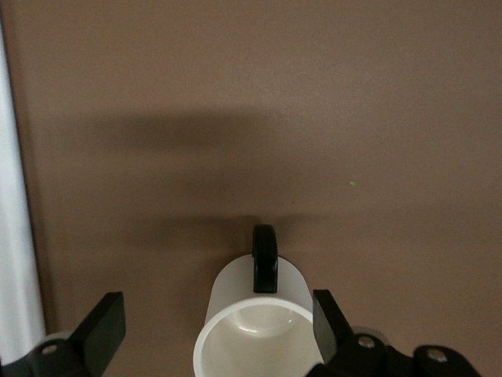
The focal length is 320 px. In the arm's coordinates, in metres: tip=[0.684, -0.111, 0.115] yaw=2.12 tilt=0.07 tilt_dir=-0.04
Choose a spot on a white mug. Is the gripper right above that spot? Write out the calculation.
White mug: at (250, 328)
Spot straight below the gripper: (231, 223)
Error right in the image ≈ 0.016 m
Error up in the image ≈ -0.104 m
Image right, in the arm's axes = (cos(yaw), sin(yaw)) = (cos(2.12), sin(2.12)) = (-0.522, 0.853)
Image up, in the arm's axes = (-sin(yaw), cos(yaw)) = (-0.853, -0.522)
Move = error right · image right + error up · image up = 0.016 · (-0.522, 0.853) + (-0.104) · (-0.853, -0.522) = (0.080, 0.068) m
Goal = tip + move = (0.684, -0.111) + (0.080, 0.068) = (0.764, -0.043) m
Distance to move = √(0.080² + 0.068²) = 0.105 m
Lined up (within 0.02 m)? 0.105 ≥ 0.02, so no
